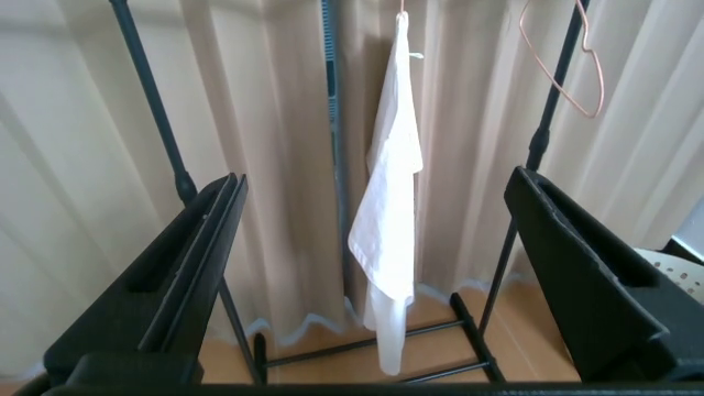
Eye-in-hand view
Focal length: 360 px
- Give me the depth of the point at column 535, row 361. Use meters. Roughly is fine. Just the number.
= 1.20
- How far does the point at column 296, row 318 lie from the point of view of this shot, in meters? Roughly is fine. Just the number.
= 1.29
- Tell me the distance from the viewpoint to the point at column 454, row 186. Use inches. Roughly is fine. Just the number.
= 43
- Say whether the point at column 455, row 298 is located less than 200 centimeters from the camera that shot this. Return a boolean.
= true
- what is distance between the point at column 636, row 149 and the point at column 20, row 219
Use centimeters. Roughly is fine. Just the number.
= 173
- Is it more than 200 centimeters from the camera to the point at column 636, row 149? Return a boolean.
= false
